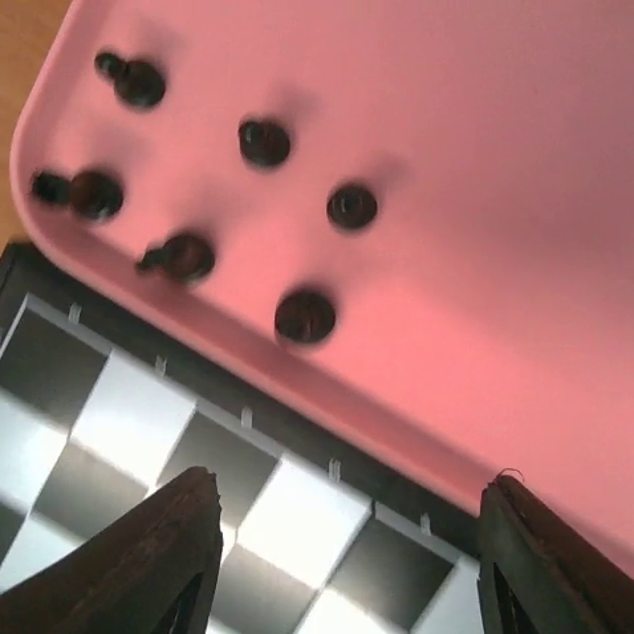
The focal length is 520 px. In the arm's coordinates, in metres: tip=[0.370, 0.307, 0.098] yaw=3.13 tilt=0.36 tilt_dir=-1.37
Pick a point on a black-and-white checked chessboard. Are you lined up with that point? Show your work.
Black-and-white checked chessboard: pixel (69, 410)
Where the gripper would land: (373, 401)
Error right in the picture ~ -0.097 m
Error up in the picture ~ -0.004 m
Picture right, in the arm's axes = (cos(yaw), sin(yaw)) = (cos(3.13), sin(3.13)) = (-1.000, 0.012)
Picture up, in the arm's axes = (-sin(yaw), cos(yaw)) = (-0.012, -1.000)
Move = error right * picture right + error up * picture up = -0.097 * (-1.000, 0.012) + (-0.004) * (-0.012, -1.000) = (0.097, 0.003) m
New position = tip + move = (0.370, 0.307) + (0.097, 0.003) = (0.467, 0.310) m
Distance to move = sqrt(0.097**2 + 0.003**2) = 0.097 m
Lined up (within 0.02 m)? 0.097 >= 0.02, so no
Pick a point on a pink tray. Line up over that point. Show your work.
Pink tray: pixel (552, 292)
Where the gripper would land: (373, 401)
Error right in the picture ~ 0.056 m
Error up in the picture ~ 0.036 m
Picture right, in the arm's axes = (cos(yaw), sin(yaw)) = (cos(3.13), sin(3.13)) = (-1.000, 0.012)
Picture up, in the arm's axes = (-sin(yaw), cos(yaw)) = (-0.012, -1.000)
Move = error right * picture right + error up * picture up = 0.056 * (-1.000, 0.012) + 0.036 * (-0.012, -1.000) = (-0.056, -0.035) m
New position = tip + move = (0.370, 0.307) + (-0.056, -0.035) = (0.314, 0.272) m
Distance to move = sqrt((-0.056)**2 + (-0.035)**2) = 0.066 m
Lined up to begin with (within 0.02 m)? 0.066 >= 0.02, so no
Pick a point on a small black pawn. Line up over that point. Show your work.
Small black pawn: pixel (139, 82)
Where the gripper would land: (373, 401)
Error right in the picture ~ -0.071 m
Error up in the picture ~ 0.097 m
Picture right, in the arm's axes = (cos(yaw), sin(yaw)) = (cos(3.13), sin(3.13)) = (-1.000, 0.012)
Picture up, in the arm's axes = (-sin(yaw), cos(yaw)) = (-0.012, -1.000)
Move = error right * picture right + error up * picture up = -0.071 * (-1.000, 0.012) + 0.097 * (-0.012, -1.000) = (0.070, -0.098) m
New position = tip + move = (0.370, 0.307) + (0.070, -0.098) = (0.440, 0.209) m
Distance to move = sqrt(0.070**2 + (-0.098)**2) = 0.120 m
Lined up to begin with (within 0.02 m)? 0.120 >= 0.02, so no
